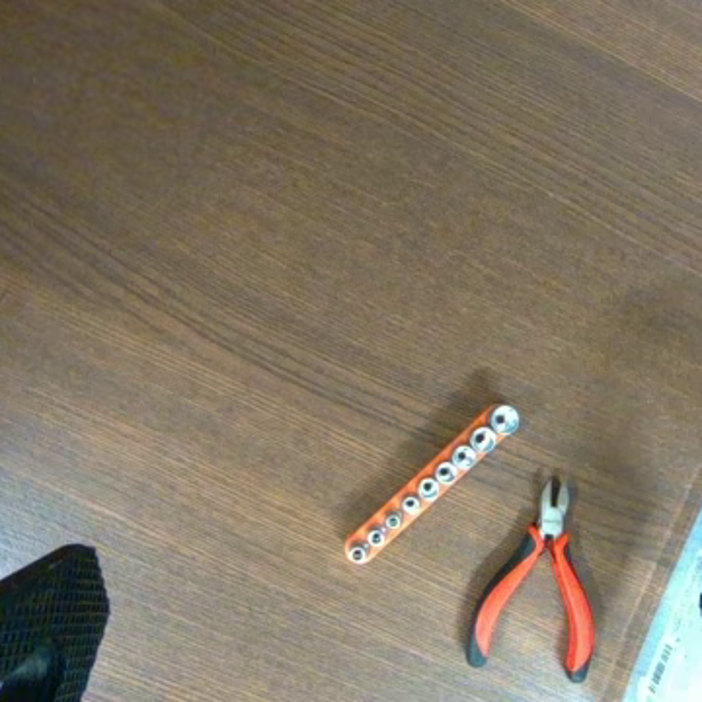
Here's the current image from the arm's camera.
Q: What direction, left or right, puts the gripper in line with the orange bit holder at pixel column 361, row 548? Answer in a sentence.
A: Horizontally, the orange bit holder at pixel column 361, row 548 is offset from the gripper to the left.
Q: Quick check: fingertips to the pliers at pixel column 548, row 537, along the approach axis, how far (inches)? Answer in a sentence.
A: Along the tool axis, the pliers at pixel column 548, row 537 sits beyond the tool tip by 8.1in.
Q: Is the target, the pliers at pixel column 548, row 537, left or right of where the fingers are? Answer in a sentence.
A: With respect to the fingers, the pliers at pixel column 548, row 537 is located on the right.
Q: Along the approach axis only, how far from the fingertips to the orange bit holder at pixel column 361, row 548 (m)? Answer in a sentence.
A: Measured along the approach axis, the fingertips are short of the orange bit holder at pixel column 361, row 548 by 0.190m.
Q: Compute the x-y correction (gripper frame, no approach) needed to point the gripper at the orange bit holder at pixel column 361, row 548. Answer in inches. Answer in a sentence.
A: The in-plane displacement from the gripper axis to the orange bit holder at pixel column 361, row 548 amounts to 1.0in to the left and 6.9in down.
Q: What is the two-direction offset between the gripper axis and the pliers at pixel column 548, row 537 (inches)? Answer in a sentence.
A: To center the pliers at pixel column 548, row 537 on the tool axis, the gripper moves 3.1in to the right and 7.1in down.
